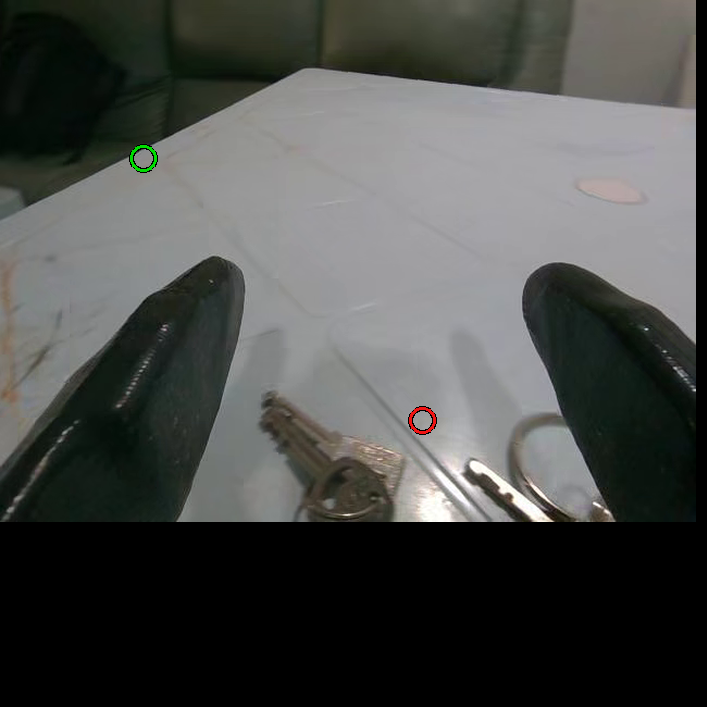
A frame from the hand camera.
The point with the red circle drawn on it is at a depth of 15.3 cm.
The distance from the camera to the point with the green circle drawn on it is 36.3 cm.
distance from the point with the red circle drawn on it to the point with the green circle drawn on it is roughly 31.6 cm
